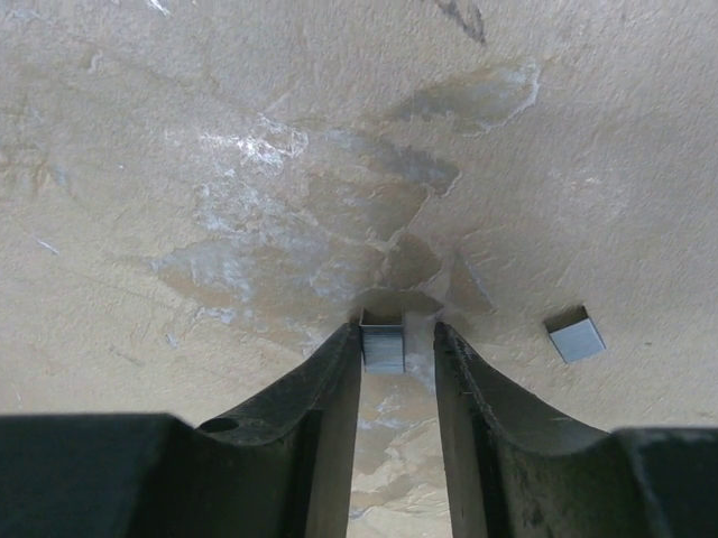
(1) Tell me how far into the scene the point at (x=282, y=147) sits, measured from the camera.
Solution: around 11.9 cm
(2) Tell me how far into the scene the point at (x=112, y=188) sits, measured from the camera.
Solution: around 13.2 cm
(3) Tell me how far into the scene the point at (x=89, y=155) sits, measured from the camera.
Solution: around 12.7 cm
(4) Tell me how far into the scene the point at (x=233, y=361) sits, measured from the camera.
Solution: around 16.7 cm
